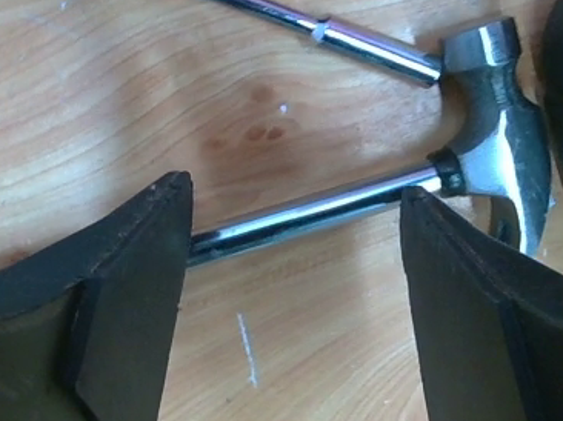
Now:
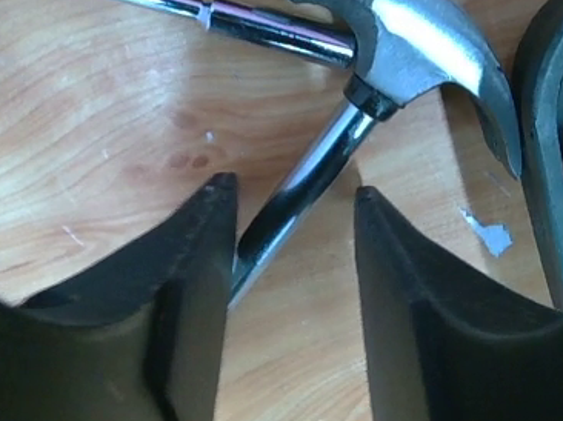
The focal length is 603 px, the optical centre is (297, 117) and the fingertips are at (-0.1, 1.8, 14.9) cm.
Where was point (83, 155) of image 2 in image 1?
[165, 131]
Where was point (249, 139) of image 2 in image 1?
[323, 110]
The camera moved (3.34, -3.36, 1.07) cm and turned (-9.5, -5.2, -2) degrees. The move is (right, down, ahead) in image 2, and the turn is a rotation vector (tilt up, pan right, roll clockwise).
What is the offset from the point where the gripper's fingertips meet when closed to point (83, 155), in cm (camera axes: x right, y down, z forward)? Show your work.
In image 1: (165, 131)
Lens distortion: small
Corrected for the turn = (165, 131) rotated by (9.5, 5.2, 2) degrees = (222, 27)
Disparity in x = 222 − 83 = 139 px
Pixels from centre = 222 − 297 = -75 px
Depth = (focal length × move right − pixels from centre × move ahead) / disparity = (603 × 3.34 − (-75) × 1.07) / 139 = (2014.02 − (-80.25)) / 139 = 2094.27 / 139 = 15.1 cm
Right of the camera = (x − centre x) × depth / focal length = (83 − 297) × 15.1 / 603 = -5.4 cm
Down from the camera = (y − centre y) × depth / focal length = (155 − 117) × 15.1 / 603 = 1.0 cm
Offset = (right, down, depth) − fingertips = (-5.4, 1.0, 15.1) − (-0.1, 1.8, 14.9) = (-5.3, -0.8, 0.2) cm
If I closed now, would that point be between the fingertips? no
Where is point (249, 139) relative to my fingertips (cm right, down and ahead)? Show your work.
In image 1: (323, 110)
Lens distortion: small
Corrected for the turn = (323, 110) rotated by (9.5, 5.2, 2) degrees = (381, 10)
Disparity in x = 381 − 249 = 132 px
Pixels from centre = 381 − 297 = 84 px
Depth = (focal length × move right − pixels from centre × move ahead) / disparity = (603 × 3.34 − 84 × 1.07) / 132 = (2014.02 − 89.88) / 132 = 1924.14 / 132 = 14.6 cm
Right of the camera = (x − centre x) × depth / focal length = (249 − 297) × 14.6 / 603 = -1.2 cm
Down from the camera = (y − centre y) × depth / focal length = (139 − 117) × 14.6 / 603 = 0.5 cm
Offset = (right, down, depth) − fingertips = (-1.2, 0.5, 14.6) − (-0.1, 1.8, 14.9) = (-1.1, -1.3, -0.3) cm
If I closed now, would that point be between the fingertips? maybe
